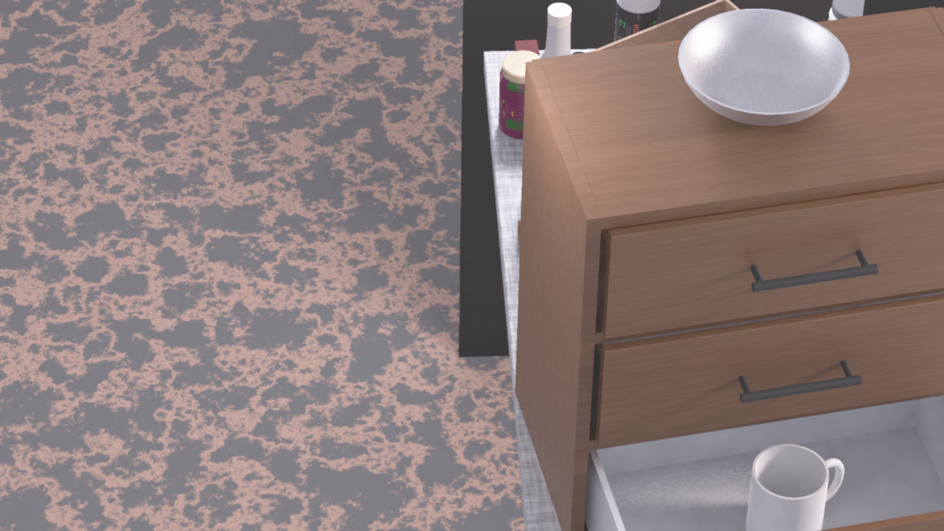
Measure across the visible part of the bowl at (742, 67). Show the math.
True span ≈ 18.4 cm
Opposite edges: (680, 67), (849, 67)
Apparent span = 849 − 680 = 169 px
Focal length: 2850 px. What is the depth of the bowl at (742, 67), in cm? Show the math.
Distance from the camera = focal length × true span ÷ apparent span = 2850 × 18.4 ÷ 169 = 310.3 cm
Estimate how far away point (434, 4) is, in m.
5.65
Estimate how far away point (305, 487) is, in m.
4.68
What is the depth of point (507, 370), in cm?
488.4
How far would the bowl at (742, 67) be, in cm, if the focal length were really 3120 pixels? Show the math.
Distance from the camera = focal length × true span ÷ apparent span = 3120 × 18.4 ÷ 169 = 339.7 cm
